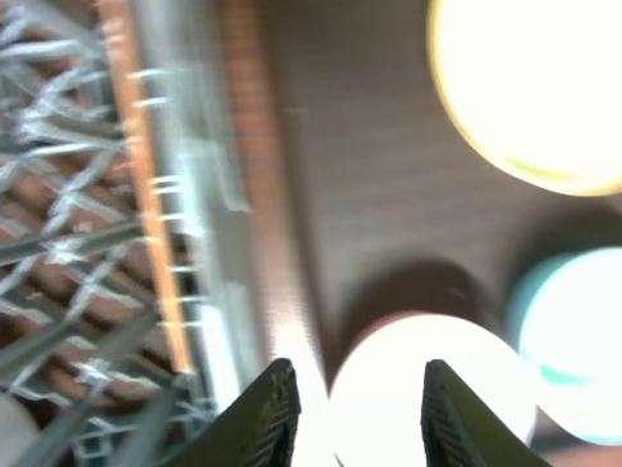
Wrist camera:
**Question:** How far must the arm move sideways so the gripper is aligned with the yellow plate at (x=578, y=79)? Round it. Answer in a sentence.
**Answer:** The horizontal offset in the image from the tool tip to the yellow plate is 15 centimeters to the right.

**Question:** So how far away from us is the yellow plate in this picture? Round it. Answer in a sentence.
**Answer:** In camera coordinates, the yellow plate has a depth of 28 centimeters.

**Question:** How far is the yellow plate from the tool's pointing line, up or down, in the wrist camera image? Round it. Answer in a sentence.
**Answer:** The gripper's vertical error to the yellow plate, expressed in its own frame, is 4 centimeters up.

